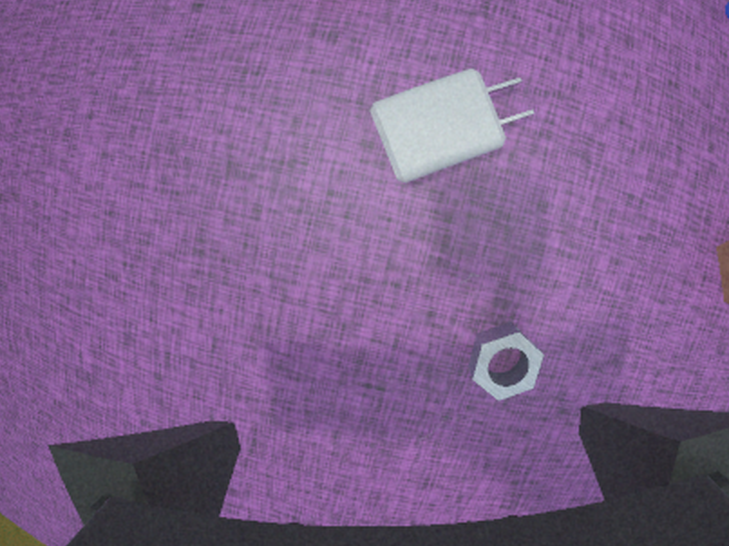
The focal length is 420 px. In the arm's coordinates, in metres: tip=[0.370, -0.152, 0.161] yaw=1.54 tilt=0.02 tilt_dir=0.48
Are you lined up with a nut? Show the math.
Nut: pixel (512, 376)
Where the gripper would land: (405, 355)
Error right in the picture ~ 0.043 m
Error up in the picture ~ -0.010 m
Picture right, in the arm's axes = (cos(yaw), sin(yaw)) = (cos(1.54), sin(1.54)) = (0.031, 1.000)
Picture up, in the arm's axes = (-sin(yaw), cos(yaw)) = (-1.000, 0.031)
Move = error right * picture right + error up * picture up = 0.043 * (0.031, 1.000) + (-0.010) * (-1.000, 0.031) = (0.011, 0.043) m
New position = tip + move = (0.370, -0.152) + (0.011, 0.043) = (0.381, -0.109) m
Distance to move = sqrt(0.011**2 + 0.043**2) = 0.044 m
Lined up (within 0.02 m)? 0.044 >= 0.02, so no
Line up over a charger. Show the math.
Charger: pixel (440, 123)
Where the gripper would land: (405, 355)
Error right in the picture ~ 0.016 m
Error up in the picture ~ 0.089 m
Picture right, in the arm's axes = (cos(yaw), sin(yaw)) = (cos(1.54), sin(1.54)) = (0.031, 1.000)
Picture up, in the arm's axes = (-sin(yaw), cos(yaw)) = (-1.000, 0.031)
Move = error right * picture right + error up * picture up = 0.016 * (0.031, 1.000) + 0.089 * (-1.000, 0.031) = (-0.089, 0.019) m
New position = tip + move = (0.370, -0.152) + (-0.089, 0.019) = (0.281, -0.133) m
Distance to move = sqrt((-0.089)**2 + 0.019**2) = 0.091 m
Lined up before the move (within 0.02 m)? 0.091 >= 0.02, so no
